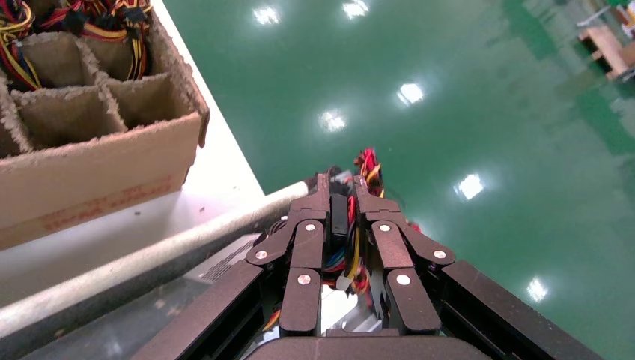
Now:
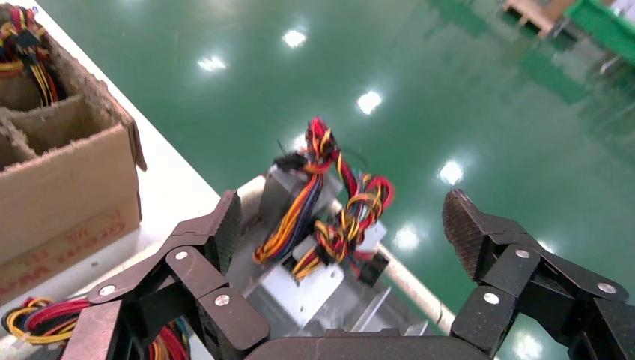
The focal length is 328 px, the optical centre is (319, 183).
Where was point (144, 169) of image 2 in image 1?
[202, 146]
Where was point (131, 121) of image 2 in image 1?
[206, 110]
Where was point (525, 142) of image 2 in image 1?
[553, 181]
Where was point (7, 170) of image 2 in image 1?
[103, 139]
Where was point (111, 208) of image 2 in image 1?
[166, 174]
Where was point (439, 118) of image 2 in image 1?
[476, 134]
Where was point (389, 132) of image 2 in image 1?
[423, 136]
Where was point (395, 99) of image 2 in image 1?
[437, 103]
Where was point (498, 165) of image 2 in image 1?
[518, 196]
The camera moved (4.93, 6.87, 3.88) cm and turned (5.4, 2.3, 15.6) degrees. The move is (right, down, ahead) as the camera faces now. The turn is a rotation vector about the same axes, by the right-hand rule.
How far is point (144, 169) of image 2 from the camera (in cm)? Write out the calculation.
In image 1: (202, 146)
Lens distortion: small
Corrected for the turn = (202, 146) rotated by (-5.4, -2.3, -15.6) degrees = (186, 211)
Parallax in x = 186 - 144 = 42 px
Pixels from centre = 186 - 319 = -133 px
Depth = (focal length × move right - pixels from centre × move ahead) / parallax = (328 × 4.93 - (-133) × 3.88) / 42 = (1617.04 - (-516.04)) / 42 = 2133.08 / 42 = 50.8 cm
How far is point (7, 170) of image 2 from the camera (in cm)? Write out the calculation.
In image 1: (103, 139)
Lens distortion: small
Corrected for the turn = (103, 139) rotated by (-5.4, -2.3, -15.6) degrees = (84, 232)
Parallax in x = 84 - 7 = 77 px
Pixels from centre = 84 - 319 = -235 px
Depth = (focal length × move right - pixels from centre × move ahead) / parallax = (328 × 4.93 - (-235) × 3.88) / 77 = (1617.04 - (-911.8)) / 77 = 2528.84 / 77 = 32.8 cm
